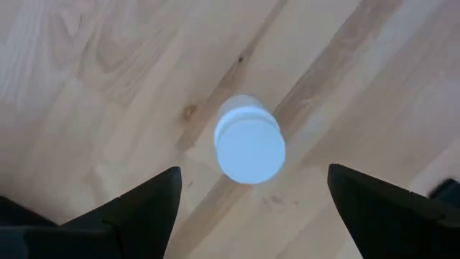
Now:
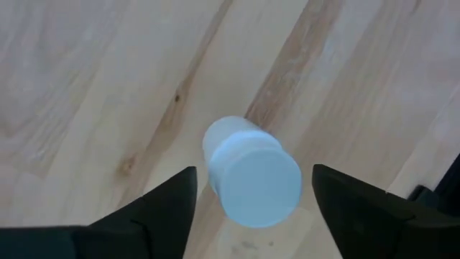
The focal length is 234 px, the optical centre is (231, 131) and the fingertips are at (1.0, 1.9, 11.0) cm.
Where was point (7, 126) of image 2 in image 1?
[105, 63]
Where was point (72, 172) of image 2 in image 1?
[146, 109]
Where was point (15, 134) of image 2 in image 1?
[110, 70]
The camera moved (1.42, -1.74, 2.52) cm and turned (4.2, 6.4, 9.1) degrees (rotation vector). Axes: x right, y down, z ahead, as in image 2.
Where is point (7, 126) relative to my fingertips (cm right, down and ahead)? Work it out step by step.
Match in image 1: (105, 63)
Lens distortion: small
With the camera's turn undone = (105, 63) rotated by (-4.2, -6.4, -9.1) degrees = (63, 101)
Disparity in x = 63 - 7 = 56 px
Pixels from centre = 63 - 231 = -168 px
Depth = (focal length * move right - pixels from centre * move ahead) / disparity = (234 * 1.42 - (-168) * 2.52) / 56 = (332.28 - (-423.36)) / 56 = 755.64 / 56 = 13.5 cm
Right of the camera: about -13.1 cm
Down from the camera: about -0.3 cm
Offset = (right, down, depth) - fingertips = (-13.1, -0.3, 13.5) - (1.0, 1.9, 11.0) = (-14.1, -2.2, 2.5) cm
Between the fingers? no
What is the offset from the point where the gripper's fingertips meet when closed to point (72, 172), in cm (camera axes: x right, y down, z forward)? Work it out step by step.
Match in image 1: (146, 109)
Lens distortion: small
With the camera's turn undone = (146, 109) rotated by (-4.2, -6.4, -9.1) degrees = (114, 142)
Disparity in x = 114 - 72 = 42 px
Pixels from centre = 114 - 231 = -117 px
Depth = (focal length * move right - pixels from centre * move ahead) / disparity = (234 * 1.42 - (-117) * 2.52) / 42 = (332.28 - (-294.84)) / 42 = 627.12 / 42 = 14.9 cm
Right of the camera: about -10.3 cm
Down from the camera: about 2.6 cm
Offset = (right, down, depth) - fingertips = (-10.3, 2.6, 14.9) - (1.0, 1.9, 11.0) = (-11.3, 0.7, 3.9) cm
Between the fingers? no
